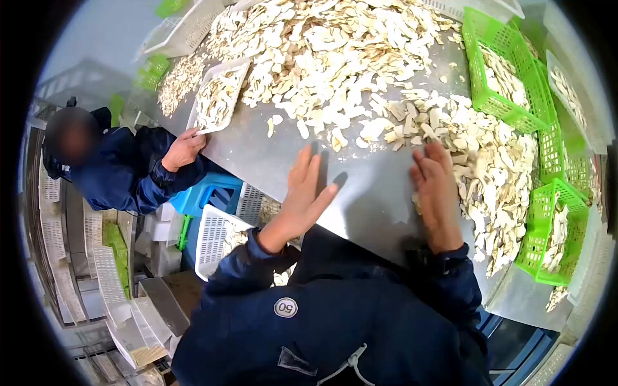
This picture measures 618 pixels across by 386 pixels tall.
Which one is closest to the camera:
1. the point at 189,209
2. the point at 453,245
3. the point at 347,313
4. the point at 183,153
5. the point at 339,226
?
the point at 347,313

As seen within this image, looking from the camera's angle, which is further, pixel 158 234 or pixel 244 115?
pixel 158 234

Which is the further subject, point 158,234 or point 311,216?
point 158,234

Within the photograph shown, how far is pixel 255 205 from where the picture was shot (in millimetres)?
1112

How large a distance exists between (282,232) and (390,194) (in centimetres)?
20.9

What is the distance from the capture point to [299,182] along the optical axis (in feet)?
1.133

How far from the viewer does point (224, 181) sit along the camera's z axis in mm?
994

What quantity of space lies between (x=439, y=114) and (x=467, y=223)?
0.235m

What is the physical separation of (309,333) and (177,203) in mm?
978

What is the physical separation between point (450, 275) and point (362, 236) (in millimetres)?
183

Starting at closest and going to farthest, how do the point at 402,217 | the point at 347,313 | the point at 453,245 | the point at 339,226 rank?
the point at 347,313
the point at 453,245
the point at 402,217
the point at 339,226

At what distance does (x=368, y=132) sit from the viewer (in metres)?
0.374

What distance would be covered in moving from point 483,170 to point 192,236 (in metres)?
2.027

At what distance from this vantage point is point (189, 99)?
1.993 feet

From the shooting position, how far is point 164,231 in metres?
1.344

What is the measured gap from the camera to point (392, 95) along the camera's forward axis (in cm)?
36.6

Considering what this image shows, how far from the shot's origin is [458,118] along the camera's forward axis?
0.301 meters

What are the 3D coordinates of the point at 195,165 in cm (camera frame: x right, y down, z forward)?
(-52.0, -12.4, 79.1)

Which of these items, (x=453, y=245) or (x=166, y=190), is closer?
(x=453, y=245)

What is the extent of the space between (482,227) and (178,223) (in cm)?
194.5

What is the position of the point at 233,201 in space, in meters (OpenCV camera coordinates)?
(-0.454, 0.049, 1.121)

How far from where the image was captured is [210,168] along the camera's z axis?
91.4 cm

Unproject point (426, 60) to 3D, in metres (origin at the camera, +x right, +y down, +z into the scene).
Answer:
(0.282, -0.325, 0.337)
